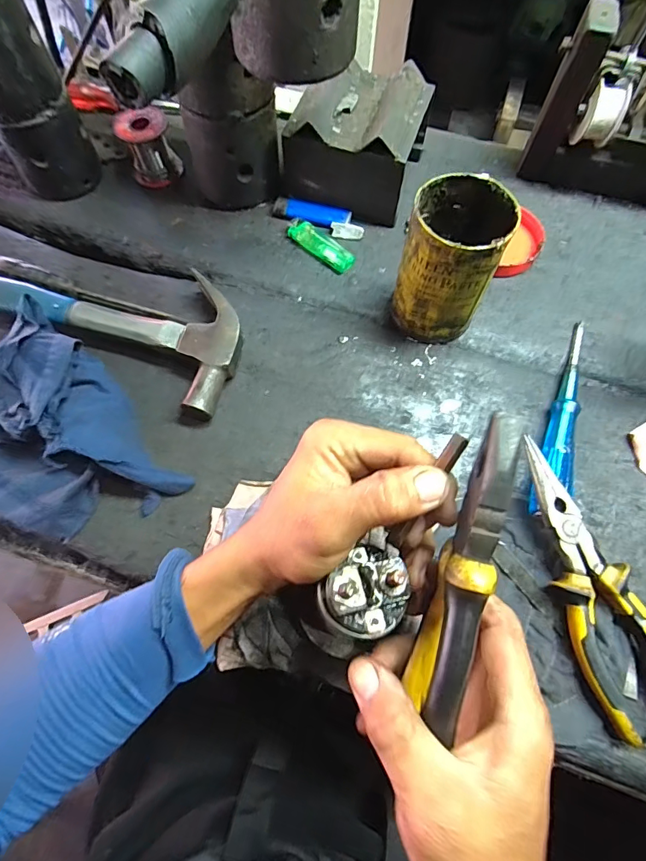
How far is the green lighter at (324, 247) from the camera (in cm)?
43.5
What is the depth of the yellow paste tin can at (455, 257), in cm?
36.2
